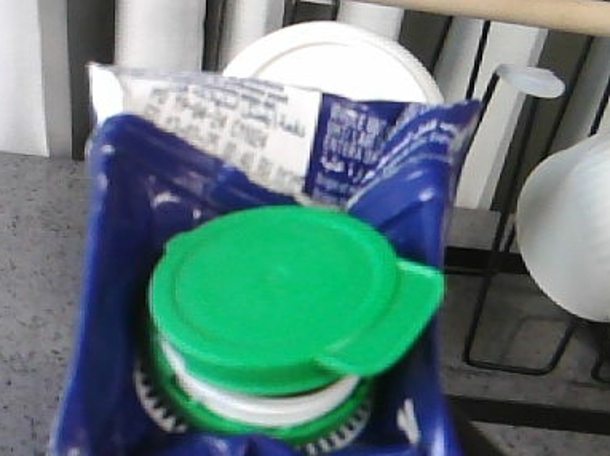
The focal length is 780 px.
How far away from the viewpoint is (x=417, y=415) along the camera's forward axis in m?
0.089

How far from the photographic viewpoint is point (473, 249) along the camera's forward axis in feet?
1.514

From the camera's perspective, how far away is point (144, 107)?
0.340ft

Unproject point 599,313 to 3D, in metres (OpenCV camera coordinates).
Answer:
(0.126, 0.037, 0.340)

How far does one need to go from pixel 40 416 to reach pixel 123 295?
0.253 meters

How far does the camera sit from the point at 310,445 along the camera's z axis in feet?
0.288

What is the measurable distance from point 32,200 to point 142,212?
15.10 inches

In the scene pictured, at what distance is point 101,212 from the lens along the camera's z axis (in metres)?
0.092

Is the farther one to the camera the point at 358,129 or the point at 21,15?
the point at 21,15

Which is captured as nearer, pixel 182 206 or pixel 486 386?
pixel 182 206

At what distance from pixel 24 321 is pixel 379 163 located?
11.67 inches

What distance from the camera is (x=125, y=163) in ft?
0.318

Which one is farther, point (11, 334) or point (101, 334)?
point (11, 334)

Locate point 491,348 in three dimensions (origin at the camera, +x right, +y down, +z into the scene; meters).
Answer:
(0.095, 0.061, 0.400)

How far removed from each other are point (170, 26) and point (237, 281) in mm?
397

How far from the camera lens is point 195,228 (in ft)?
0.332

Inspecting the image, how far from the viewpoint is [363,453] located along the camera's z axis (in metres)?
0.086

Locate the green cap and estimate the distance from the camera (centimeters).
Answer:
(280,297), 8.7 centimeters
